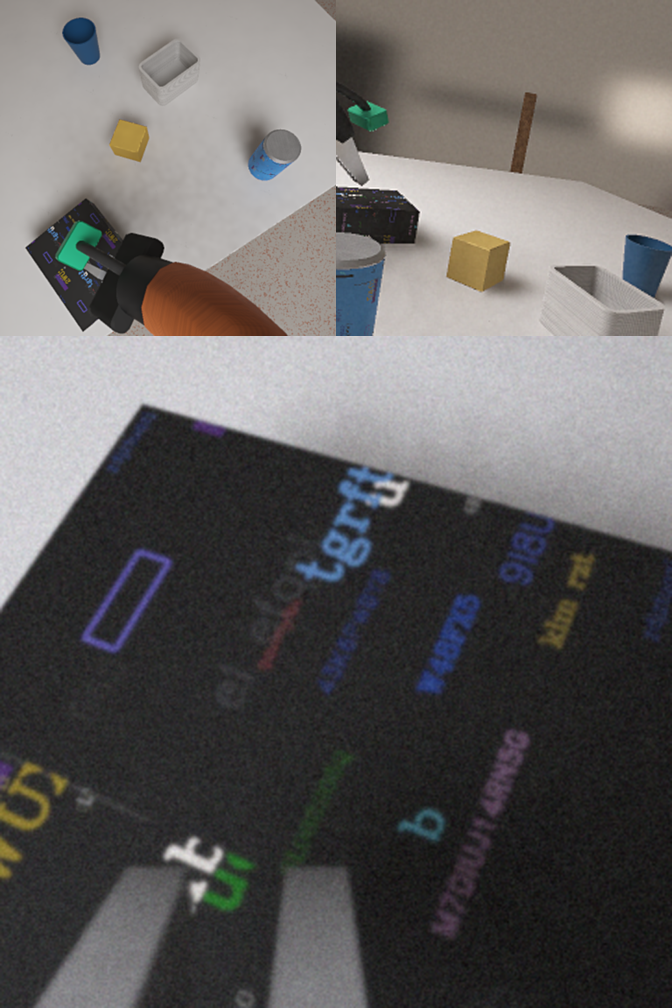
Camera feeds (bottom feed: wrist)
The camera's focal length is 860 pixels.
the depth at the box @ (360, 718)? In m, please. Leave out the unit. 0.140
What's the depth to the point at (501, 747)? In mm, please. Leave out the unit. 135
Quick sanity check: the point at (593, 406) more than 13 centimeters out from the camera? Yep.
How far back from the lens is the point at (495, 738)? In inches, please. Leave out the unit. 5.4
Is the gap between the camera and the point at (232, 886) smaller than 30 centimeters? Yep.
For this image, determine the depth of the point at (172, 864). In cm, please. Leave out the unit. 13.4
